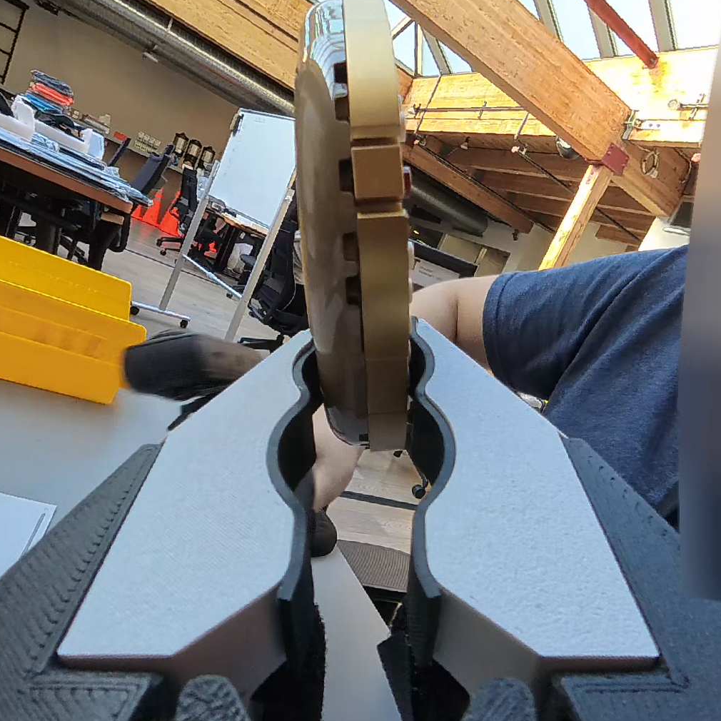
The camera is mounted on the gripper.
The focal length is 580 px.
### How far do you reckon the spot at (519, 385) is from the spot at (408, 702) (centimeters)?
29.7 cm

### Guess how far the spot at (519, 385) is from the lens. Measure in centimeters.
56.0 cm

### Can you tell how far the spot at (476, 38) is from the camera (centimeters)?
488.9 cm

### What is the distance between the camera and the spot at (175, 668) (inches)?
2.5 in

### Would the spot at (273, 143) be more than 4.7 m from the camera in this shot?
no

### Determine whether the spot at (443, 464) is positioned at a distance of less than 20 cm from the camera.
yes

